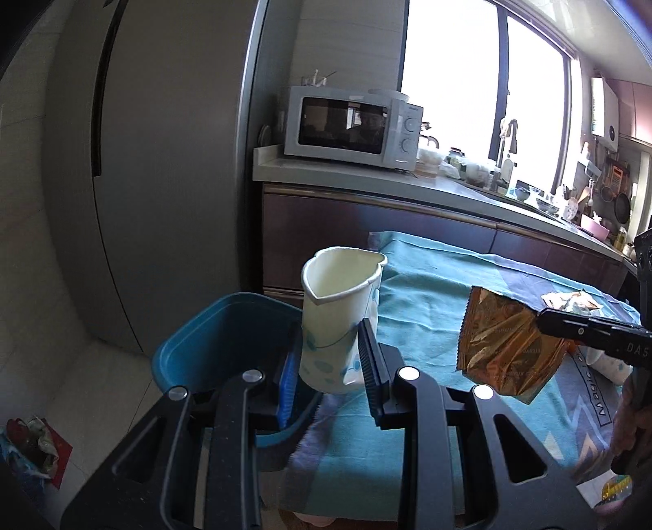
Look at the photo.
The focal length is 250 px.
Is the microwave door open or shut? The microwave door is shut.
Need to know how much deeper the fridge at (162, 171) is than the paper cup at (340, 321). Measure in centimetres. 38.2
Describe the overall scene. This is a kitchen with a large grey fridge on the left and a microwave on a long counter that runs below a bright window. In front, a black gripper is around a white cup, next to a table covered with a blue patterned cloth. A shiny copper-coloured wrapper lies on the cloth, and a blue bin stands on the floor beside the table.
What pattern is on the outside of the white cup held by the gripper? Blue dots
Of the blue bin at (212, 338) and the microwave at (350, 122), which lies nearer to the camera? blue bin
